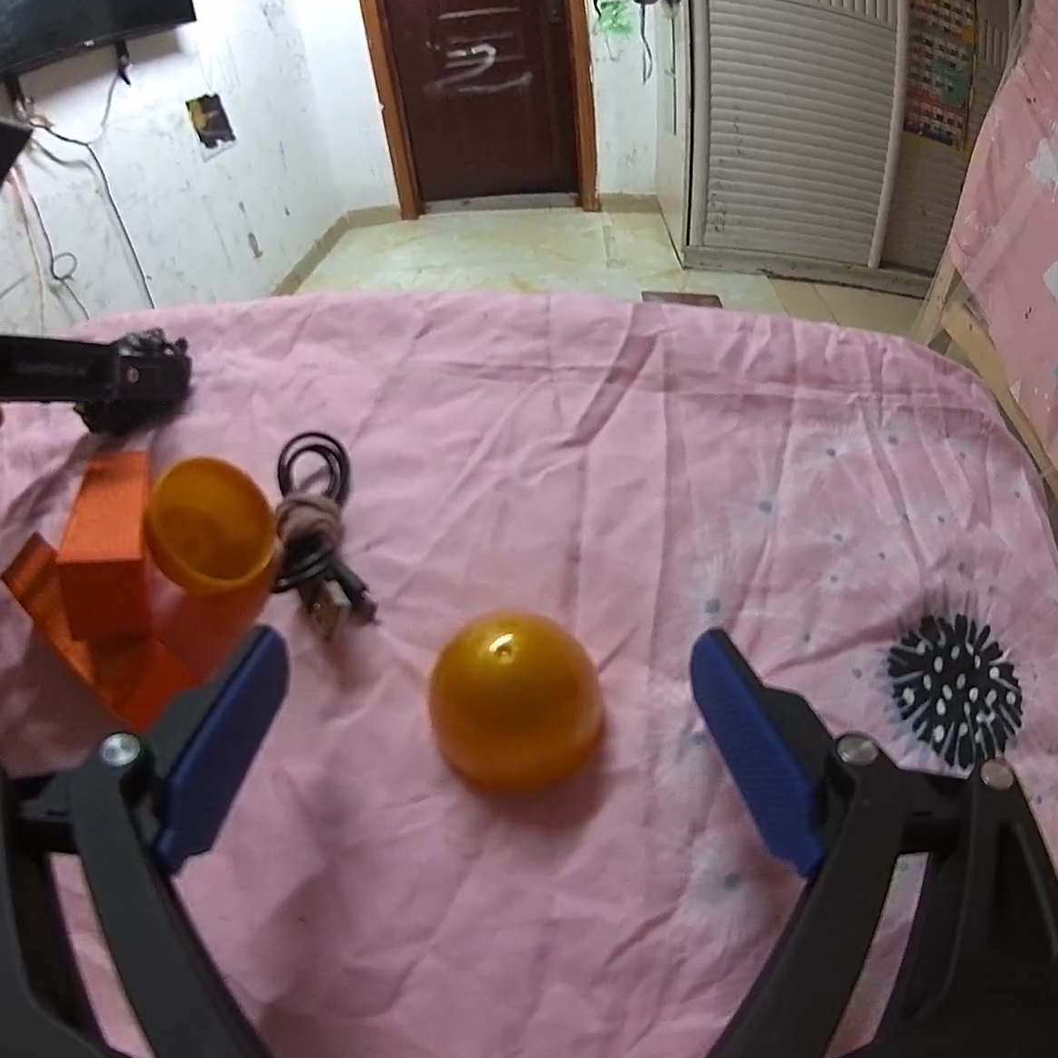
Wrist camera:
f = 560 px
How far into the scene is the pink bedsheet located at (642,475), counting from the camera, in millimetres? 168 mm.
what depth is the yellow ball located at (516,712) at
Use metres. 0.105 m.
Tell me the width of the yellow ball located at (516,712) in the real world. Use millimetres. 37 mm.
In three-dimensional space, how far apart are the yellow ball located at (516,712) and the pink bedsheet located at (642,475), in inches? 3.5 in.
